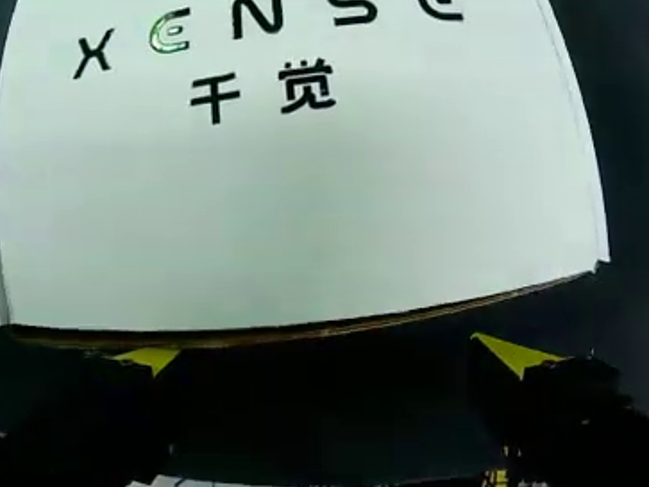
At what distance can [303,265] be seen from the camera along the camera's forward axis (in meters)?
0.090

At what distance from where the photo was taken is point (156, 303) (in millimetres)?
91

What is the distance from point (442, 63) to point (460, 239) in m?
0.046

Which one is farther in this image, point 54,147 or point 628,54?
point 628,54

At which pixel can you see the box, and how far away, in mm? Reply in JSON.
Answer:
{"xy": [301, 126], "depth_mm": 89}

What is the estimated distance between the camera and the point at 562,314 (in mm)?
131

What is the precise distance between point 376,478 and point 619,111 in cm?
19.4

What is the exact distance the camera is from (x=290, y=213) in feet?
0.294

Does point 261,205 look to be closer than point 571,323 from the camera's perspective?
Yes

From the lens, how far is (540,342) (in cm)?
13.1

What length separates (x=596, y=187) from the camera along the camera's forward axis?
8.9 cm

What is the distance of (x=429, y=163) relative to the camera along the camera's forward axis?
89mm

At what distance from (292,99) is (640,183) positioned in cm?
16.1

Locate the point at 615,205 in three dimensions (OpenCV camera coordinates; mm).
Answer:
(127, -13, 129)

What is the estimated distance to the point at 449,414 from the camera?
13.2cm

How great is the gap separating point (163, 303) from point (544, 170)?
107mm

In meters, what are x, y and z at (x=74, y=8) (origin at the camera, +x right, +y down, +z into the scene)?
(-0.086, -0.076, 0.088)
